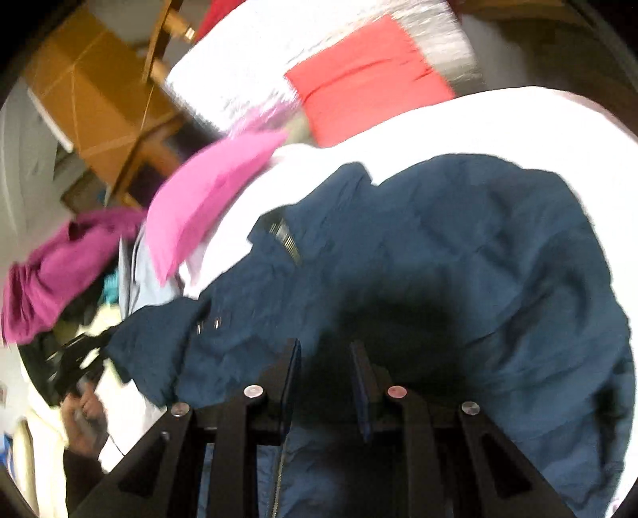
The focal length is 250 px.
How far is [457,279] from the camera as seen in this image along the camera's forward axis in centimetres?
14.2

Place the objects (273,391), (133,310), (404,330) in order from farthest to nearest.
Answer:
1. (133,310)
2. (404,330)
3. (273,391)

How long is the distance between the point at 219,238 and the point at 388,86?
0.542 meters

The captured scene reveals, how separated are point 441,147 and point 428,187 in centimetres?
14.6

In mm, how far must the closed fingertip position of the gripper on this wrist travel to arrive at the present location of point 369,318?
53

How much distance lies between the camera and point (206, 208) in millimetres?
429

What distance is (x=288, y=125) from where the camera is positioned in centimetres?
76.1

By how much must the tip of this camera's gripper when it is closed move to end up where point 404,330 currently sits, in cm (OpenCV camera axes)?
(5.1, -0.4, 2.0)

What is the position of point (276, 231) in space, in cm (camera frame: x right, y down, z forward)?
(-5.3, -5.5, 27.2)

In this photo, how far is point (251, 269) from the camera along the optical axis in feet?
0.997

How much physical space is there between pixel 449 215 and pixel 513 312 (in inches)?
3.52

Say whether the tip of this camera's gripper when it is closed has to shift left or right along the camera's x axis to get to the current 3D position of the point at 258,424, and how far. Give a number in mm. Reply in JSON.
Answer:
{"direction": "left", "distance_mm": 22}

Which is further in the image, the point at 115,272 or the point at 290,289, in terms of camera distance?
the point at 115,272

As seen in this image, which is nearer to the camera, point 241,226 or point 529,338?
point 529,338

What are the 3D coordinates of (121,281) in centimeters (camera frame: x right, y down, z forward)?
(-60.1, 0.5, 55.2)

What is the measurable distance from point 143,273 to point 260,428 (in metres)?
0.707

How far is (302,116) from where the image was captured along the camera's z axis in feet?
2.396

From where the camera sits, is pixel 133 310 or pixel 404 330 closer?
pixel 404 330

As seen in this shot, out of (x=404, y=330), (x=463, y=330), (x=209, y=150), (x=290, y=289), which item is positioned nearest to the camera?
(x=463, y=330)

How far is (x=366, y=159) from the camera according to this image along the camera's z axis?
365 millimetres

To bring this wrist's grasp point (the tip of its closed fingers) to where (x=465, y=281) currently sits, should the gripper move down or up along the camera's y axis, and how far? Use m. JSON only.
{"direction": "up", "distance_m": 0.035}

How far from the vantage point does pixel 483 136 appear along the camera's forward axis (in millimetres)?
233

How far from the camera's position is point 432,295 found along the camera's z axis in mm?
148

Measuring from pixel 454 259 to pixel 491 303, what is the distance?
0.044 metres

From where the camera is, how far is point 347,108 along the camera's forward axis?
1.631 feet

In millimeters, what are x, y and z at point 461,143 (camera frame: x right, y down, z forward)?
(184, -182, 250)

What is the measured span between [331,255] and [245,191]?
1.130 feet
